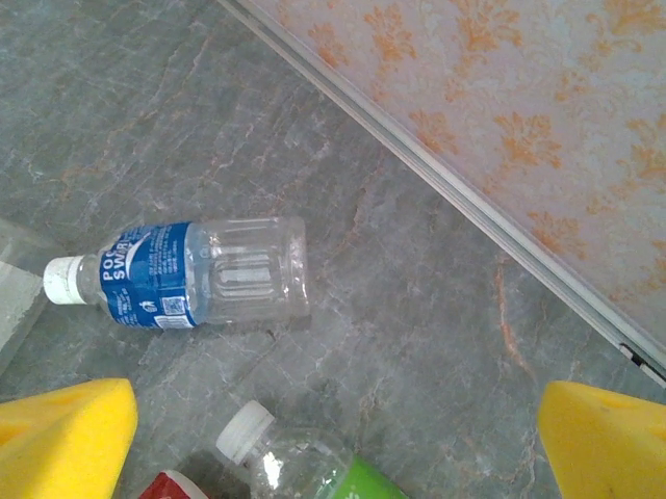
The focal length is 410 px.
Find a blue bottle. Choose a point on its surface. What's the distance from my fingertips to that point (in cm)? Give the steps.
Where the fingertips would meet: at (338, 398), depth: about 9.3 cm
Blue bottle: at (199, 272), depth: about 24.0 cm
Ahead = object depth - fingertip depth = 24.0 - 9.3 = 14.7 cm
Right of the fingertips: about -8.2 cm
Down from the fingertips: about -1.9 cm
Straight-line distance = sqrt(ahead^2 + right^2 + down^2) = sqrt(14.7^2 + (-8.2)^2 + (-1.9)^2) = 16.9 cm
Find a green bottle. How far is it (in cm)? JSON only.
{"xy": [313, 473], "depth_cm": 20.9}
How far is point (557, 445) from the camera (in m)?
0.088
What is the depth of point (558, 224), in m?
0.338
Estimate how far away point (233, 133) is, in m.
0.338
